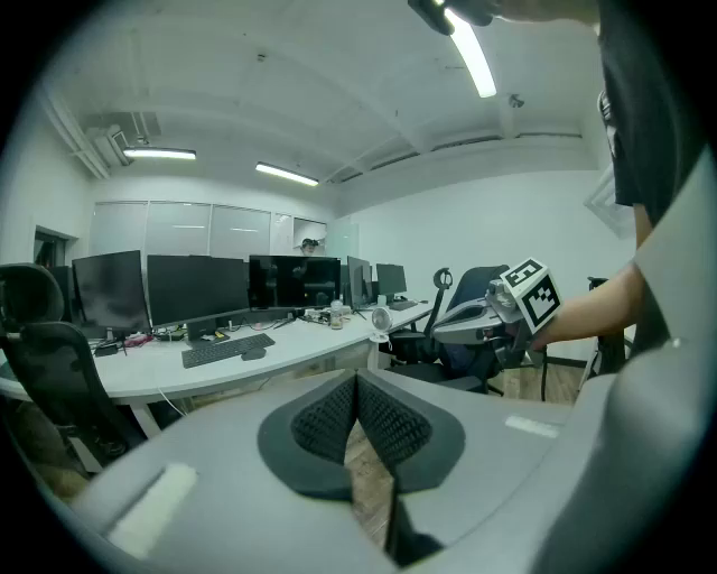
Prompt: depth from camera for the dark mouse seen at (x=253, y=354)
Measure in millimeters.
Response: 611 millimeters

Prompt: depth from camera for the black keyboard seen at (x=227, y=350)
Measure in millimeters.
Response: 609 millimeters

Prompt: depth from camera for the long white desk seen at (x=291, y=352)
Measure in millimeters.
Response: 695 millimeters

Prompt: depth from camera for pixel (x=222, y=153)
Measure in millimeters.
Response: 2238 millimeters

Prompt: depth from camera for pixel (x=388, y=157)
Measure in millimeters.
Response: 3158 millimeters

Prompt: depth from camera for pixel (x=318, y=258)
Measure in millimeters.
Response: 1144 millimeters

